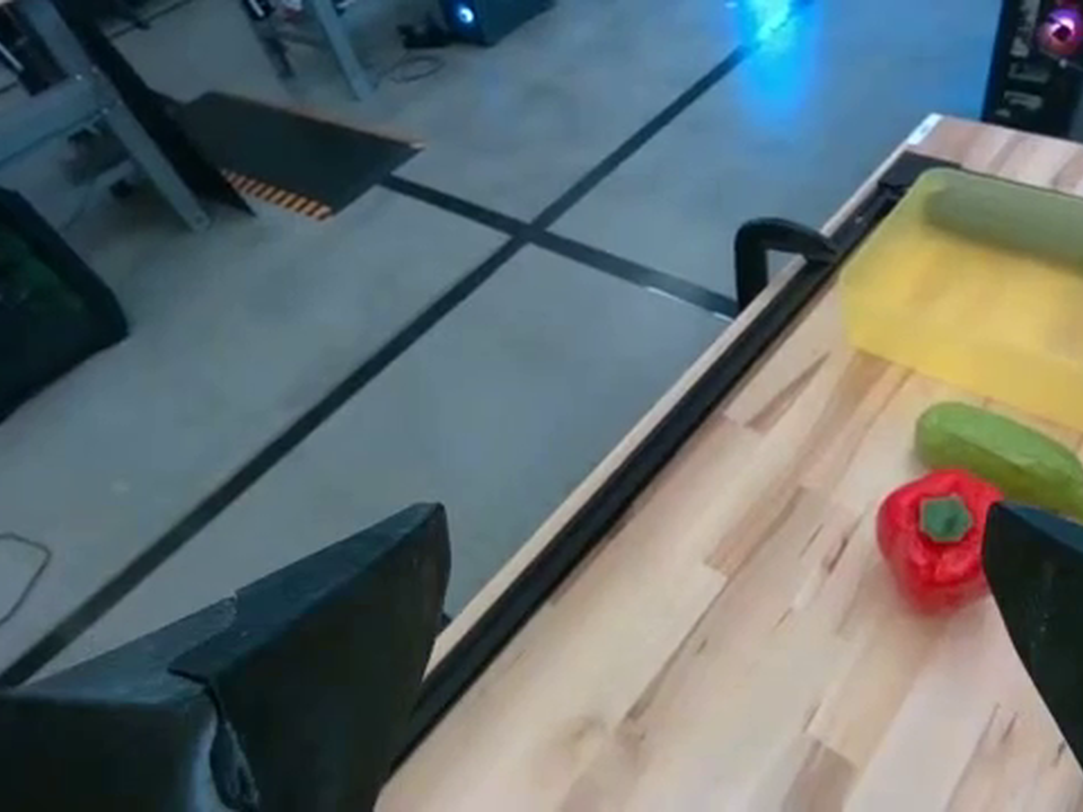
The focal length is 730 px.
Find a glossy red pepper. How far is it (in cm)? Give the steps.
Position in the image: (937, 508)
Edge pixels: (923, 610), (944, 469)
Span in pixels = sqrt((944 - 923)^2 + (610 - 469)^2) = 143 px
Actual span: about 8.4 cm
Distance from the camera = focal length * actual span / span in pixels = 730 * 8.4 / 143 = 42.9 cm
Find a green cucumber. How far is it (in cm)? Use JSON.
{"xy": [971, 438], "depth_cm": 49.6}
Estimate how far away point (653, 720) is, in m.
0.45
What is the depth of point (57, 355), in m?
2.26
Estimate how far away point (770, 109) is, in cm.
264.5
